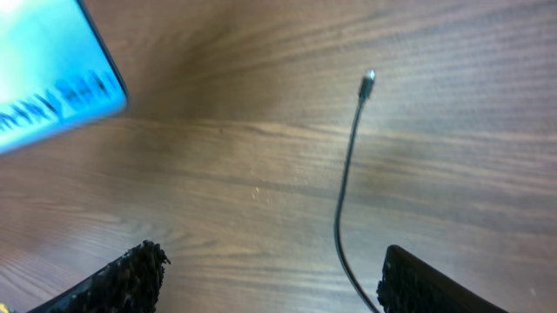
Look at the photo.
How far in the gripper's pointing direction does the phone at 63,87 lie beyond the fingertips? Still 6.0 centimeters.
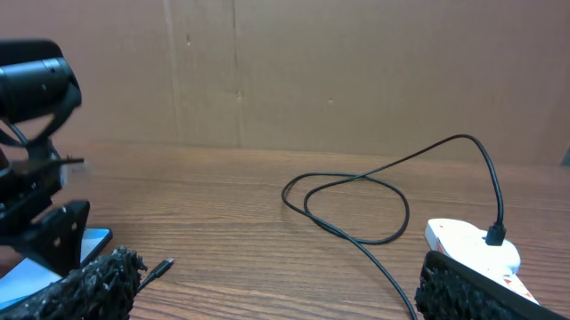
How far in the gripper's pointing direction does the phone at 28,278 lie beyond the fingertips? Still 15.4 centimeters.
